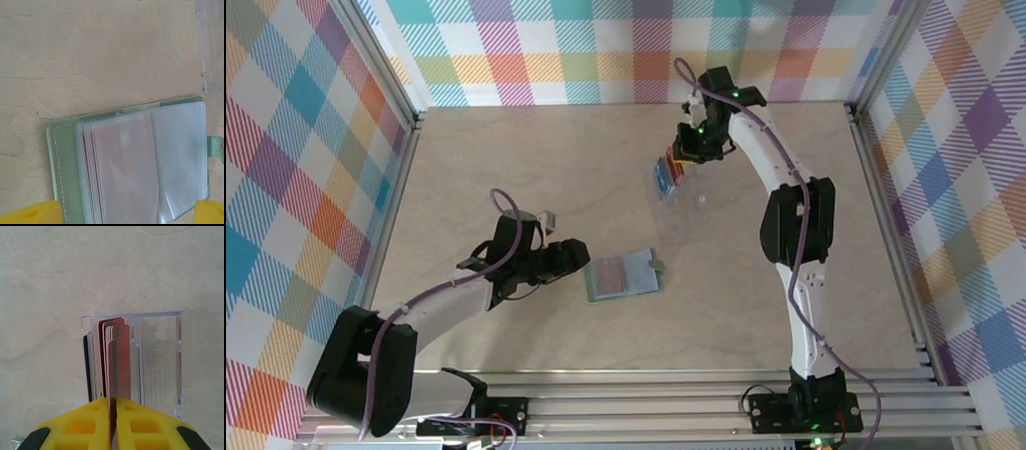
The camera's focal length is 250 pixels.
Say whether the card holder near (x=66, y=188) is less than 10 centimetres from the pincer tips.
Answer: Yes
